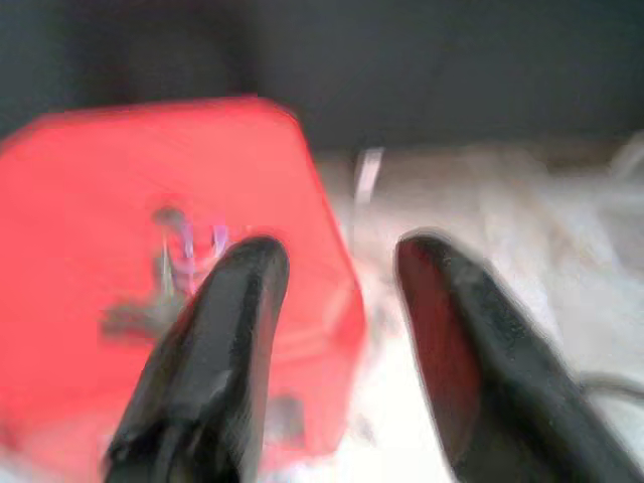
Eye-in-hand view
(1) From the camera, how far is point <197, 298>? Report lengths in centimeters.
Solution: About 6.8cm.
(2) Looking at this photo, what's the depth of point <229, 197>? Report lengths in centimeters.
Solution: About 30.1cm.
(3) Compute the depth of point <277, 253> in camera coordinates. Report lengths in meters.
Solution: About 0.085m.
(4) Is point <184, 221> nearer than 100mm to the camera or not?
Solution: No.
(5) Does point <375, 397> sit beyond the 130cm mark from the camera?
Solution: No.
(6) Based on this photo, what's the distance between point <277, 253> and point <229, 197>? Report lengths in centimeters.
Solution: About 22.5cm.
